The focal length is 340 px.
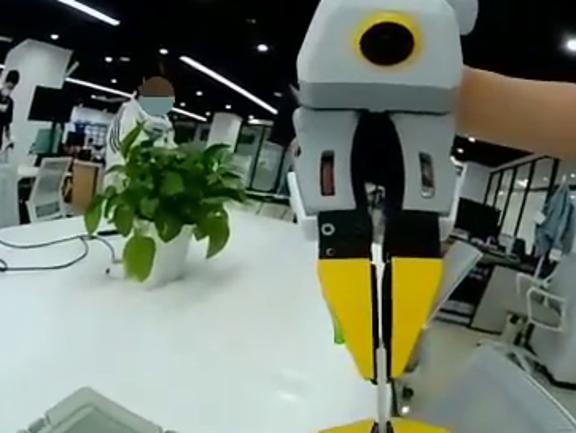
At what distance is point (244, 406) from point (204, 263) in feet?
1.798

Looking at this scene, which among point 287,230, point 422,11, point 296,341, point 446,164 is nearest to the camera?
point 422,11

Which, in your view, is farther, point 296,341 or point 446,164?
point 296,341

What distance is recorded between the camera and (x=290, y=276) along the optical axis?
889 mm

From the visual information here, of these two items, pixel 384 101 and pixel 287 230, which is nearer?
pixel 384 101

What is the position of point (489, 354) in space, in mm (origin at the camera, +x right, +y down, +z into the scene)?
(189, 130, 258)

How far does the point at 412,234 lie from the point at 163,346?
427 millimetres

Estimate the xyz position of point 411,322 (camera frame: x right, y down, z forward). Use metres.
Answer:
(0.043, 0.037, 0.108)

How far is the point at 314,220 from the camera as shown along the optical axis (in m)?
0.137

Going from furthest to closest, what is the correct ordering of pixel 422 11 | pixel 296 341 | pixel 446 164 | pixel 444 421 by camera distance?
pixel 296 341, pixel 444 421, pixel 446 164, pixel 422 11

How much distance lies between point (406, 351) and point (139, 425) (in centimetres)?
26.5

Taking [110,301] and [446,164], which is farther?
[110,301]

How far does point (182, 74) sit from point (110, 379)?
5654 mm

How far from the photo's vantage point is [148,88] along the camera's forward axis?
149.7 cm

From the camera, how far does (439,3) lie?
108mm

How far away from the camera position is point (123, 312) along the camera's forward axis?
0.506 metres

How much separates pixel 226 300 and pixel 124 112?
132.0 cm

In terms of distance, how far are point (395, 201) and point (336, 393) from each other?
0.347 metres

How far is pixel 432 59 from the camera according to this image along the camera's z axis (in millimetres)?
125

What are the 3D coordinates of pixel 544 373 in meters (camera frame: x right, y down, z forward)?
(1.814, 1.107, 1.689)

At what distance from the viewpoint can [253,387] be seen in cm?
37.9

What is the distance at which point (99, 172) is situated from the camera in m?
4.066

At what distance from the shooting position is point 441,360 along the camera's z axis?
1.848 meters
